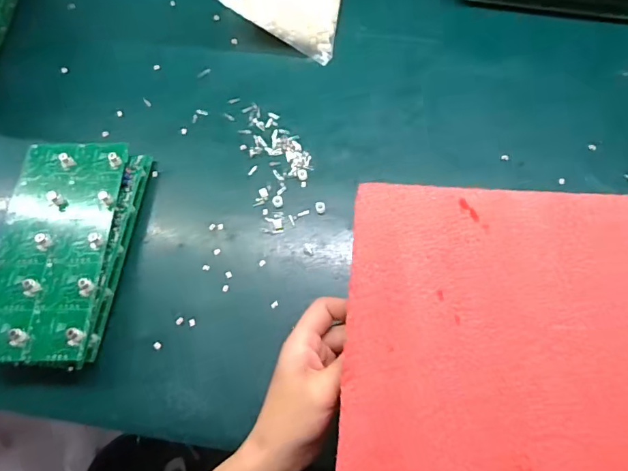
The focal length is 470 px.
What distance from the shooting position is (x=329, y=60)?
1.911 ft

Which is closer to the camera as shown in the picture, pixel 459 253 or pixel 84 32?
pixel 459 253

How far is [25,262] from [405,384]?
0.379 m

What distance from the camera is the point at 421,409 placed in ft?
0.959

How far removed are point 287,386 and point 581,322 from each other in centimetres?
20.2

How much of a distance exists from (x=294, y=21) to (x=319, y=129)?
0.147m

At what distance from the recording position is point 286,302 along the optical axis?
467 mm

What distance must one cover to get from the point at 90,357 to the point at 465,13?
0.558 m

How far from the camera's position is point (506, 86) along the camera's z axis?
51.4 cm

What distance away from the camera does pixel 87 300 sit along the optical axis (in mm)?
444

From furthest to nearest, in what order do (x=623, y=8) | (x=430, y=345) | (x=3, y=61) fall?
(x=3, y=61)
(x=623, y=8)
(x=430, y=345)

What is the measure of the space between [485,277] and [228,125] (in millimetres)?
362

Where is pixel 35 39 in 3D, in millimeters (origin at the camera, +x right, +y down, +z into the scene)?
(-369, -260, 652)

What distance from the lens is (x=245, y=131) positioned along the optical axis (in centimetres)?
54.9

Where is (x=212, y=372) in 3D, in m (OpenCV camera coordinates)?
(-0.096, 0.131, 0.454)

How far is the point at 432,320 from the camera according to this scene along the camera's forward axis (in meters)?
0.303

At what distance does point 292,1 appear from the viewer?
57.5 centimetres

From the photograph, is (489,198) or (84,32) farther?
(84,32)

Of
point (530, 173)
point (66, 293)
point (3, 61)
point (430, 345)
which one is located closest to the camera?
point (430, 345)

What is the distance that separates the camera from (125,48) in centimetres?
62.7

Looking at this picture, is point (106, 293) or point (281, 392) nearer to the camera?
point (281, 392)

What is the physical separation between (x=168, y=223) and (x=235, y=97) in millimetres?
179

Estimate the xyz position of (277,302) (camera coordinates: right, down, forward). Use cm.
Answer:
(-3.5, 6.6, 46.6)
